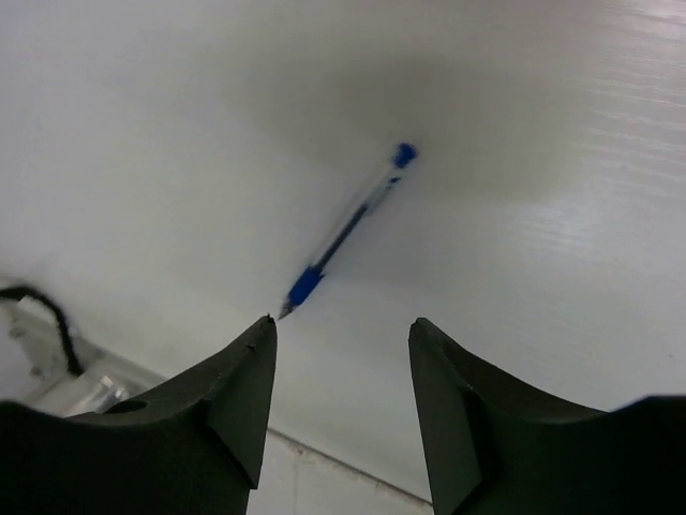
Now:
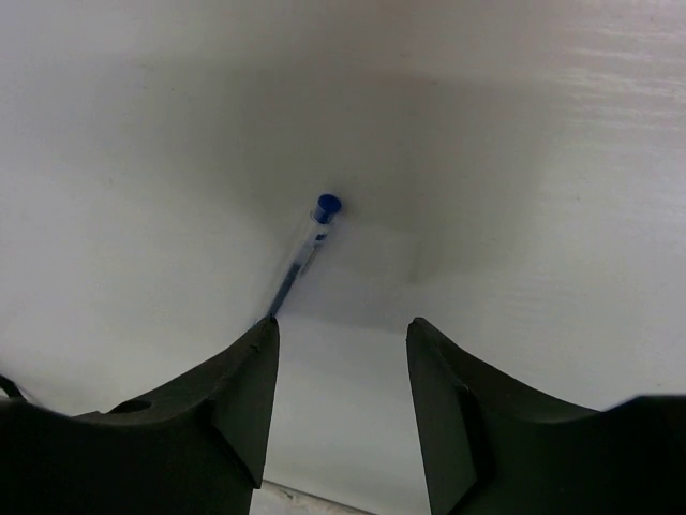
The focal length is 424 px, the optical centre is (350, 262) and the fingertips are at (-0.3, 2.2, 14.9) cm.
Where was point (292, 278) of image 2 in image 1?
[356, 219]
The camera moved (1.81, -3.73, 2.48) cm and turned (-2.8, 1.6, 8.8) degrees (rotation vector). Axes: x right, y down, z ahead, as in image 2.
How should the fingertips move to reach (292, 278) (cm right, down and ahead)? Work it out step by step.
Same point in image 1: (356, 219)
Lens distortion: small
Without the rotation = (356, 219) rotated by (2.8, -1.6, -8.8) degrees = (336, 199)
Disparity in y = 199 - 278 = -79 px
Pixels from centre = 199 - 262 = -63 px
Depth = (focal length * move down - pixels from centre * move ahead) / disparity = (424 * (-3.73) - (-63) * 2.48) / (-79) = (-1581.52 - (-156.24)) / (-79) = -1425.28 / (-79) = 18.0 cm
Right of the camera = (x - centre x) * depth / focal length = (292 - 350) * 18.0 / 424 = -2.5 cm
Down from the camera = (y - centre y) * depth / focal length = (278 - 262) * 18.0 / 424 = 0.7 cm
From the fingertips = (right, down, depth) - fingertips = (-2.5, 0.7, 18.0) - (-0.3, 2.2, 14.9) = (-2.2, -1.5, 3.1) cm
Between the fingers? no
